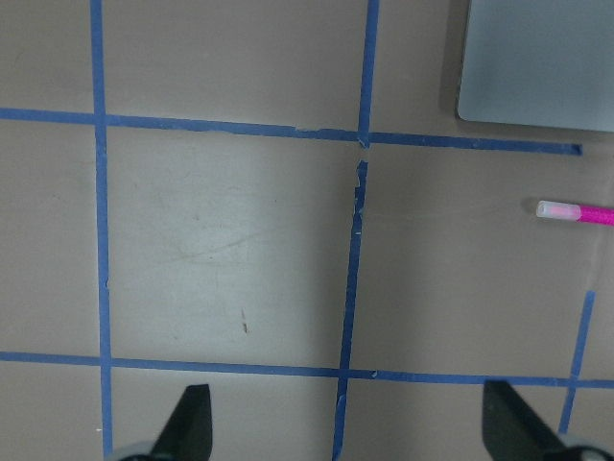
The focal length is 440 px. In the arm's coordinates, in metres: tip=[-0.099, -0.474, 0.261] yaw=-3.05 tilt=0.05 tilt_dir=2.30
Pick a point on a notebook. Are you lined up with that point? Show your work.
Notebook: at (537, 58)
Spot straight below the gripper: (316, 249)
Error right in the image ≈ 0.198 m
Error up in the image ≈ 0.171 m
Image right, in the arm's axes = (cos(yaw), sin(yaw)) = (cos(-3.05), sin(-3.05)) = (-0.996, -0.091)
Image up, in the arm's axes = (-sin(yaw), cos(yaw)) = (0.091, -0.996)
Move = error right × image right + error up × image up = 0.198 × (-0.996, -0.091) + 0.171 × (0.091, -0.996) = (-0.182, -0.188) m
New position = tip + move = (-0.099, -0.474) + (-0.182, -0.188) = (-0.281, -0.662) m
Length of the move = √((-0.182)² + (-0.188)²) = 0.262 m
Lined up (within 0.02 m)? 0.262 ≥ 0.02, so no
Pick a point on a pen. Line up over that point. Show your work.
Pen: at (576, 212)
Spot straight below the gripper: (316, 249)
Error right in the image ≈ 0.244 m
Error up in the image ≈ 0.032 m
Image right, in the arm's axes = (cos(yaw), sin(yaw)) = (cos(-3.05), sin(-3.05)) = (-0.996, -0.091)
Image up, in the arm's axes = (-sin(yaw), cos(yaw)) = (0.091, -0.996)
Move = error right × image right + error up × image up = 0.244 × (-0.996, -0.091) + 0.032 × (0.091, -0.996) = (-0.240, -0.054) m
New position = tip + move = (-0.099, -0.474) + (-0.240, -0.054) = (-0.339, -0.528) m
Length of the move = √((-0.240)² + (-0.054)²) = 0.246 m
Lined up to begin with (within 0.02 m)? 0.246 ≥ 0.02, so no
